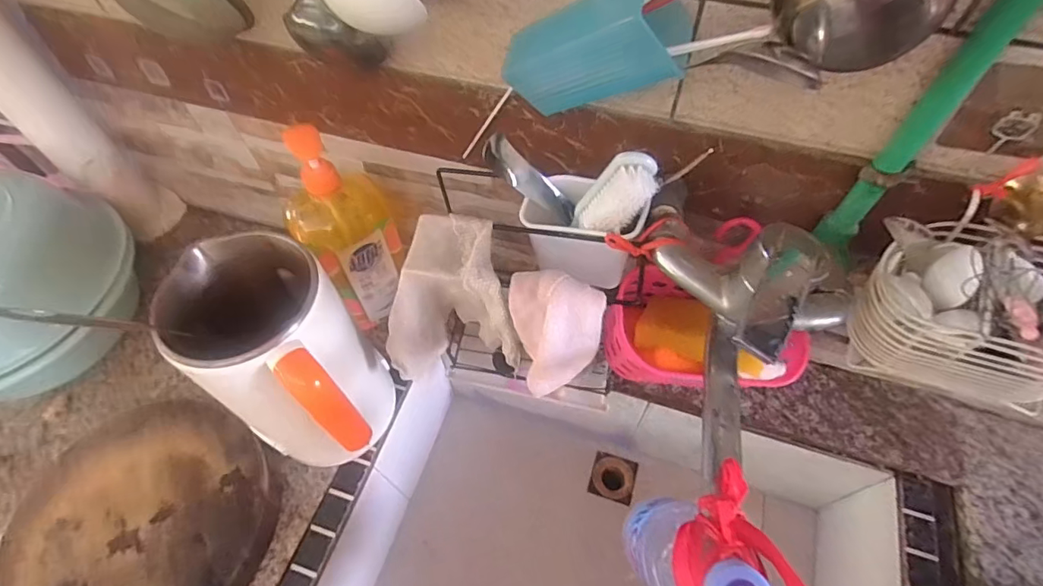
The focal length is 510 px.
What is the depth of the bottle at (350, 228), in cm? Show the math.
Edges: (282, 132), (396, 289)
Physical size: about 22.8 cm
Size in the image = sqrt((396 - 282)^2 + (289 - 132)^2) = 194 px
Distance = focal length * physical size / size in the image = 510 * 22.8 / 194 = 59.9 cm
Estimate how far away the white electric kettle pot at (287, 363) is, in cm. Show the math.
Edges: (179, 257), (386, 431)
Physical size: about 27.8 cm
Size in the image = sqrt((386 - 179)^2 + (431 - 257)^2) = 270 px
Distance = focal length * physical size / size in the image = 510 * 27.8 / 270 = 52.5 cm
